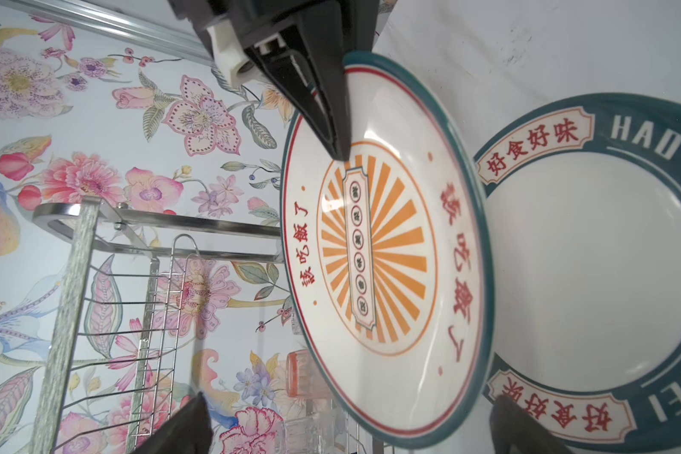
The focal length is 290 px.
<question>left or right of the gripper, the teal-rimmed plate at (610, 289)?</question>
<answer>Right</answer>
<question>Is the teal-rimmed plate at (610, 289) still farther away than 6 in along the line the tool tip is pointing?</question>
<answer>No</answer>
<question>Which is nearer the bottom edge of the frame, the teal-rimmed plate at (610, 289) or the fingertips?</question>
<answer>The fingertips</answer>
